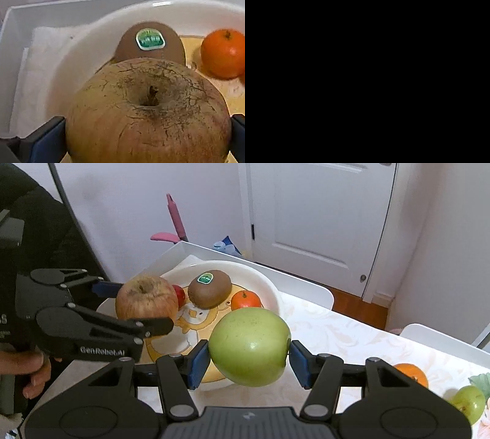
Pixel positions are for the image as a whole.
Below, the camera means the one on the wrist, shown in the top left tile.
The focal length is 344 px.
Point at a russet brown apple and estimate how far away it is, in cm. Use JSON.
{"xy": [149, 130], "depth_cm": 11.6}
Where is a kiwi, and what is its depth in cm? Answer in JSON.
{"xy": [150, 44], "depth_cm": 22.5}
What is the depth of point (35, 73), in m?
0.249
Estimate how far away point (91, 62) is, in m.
0.246
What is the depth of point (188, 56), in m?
0.265
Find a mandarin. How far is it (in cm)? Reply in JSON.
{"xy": [226, 53], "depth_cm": 23.7}
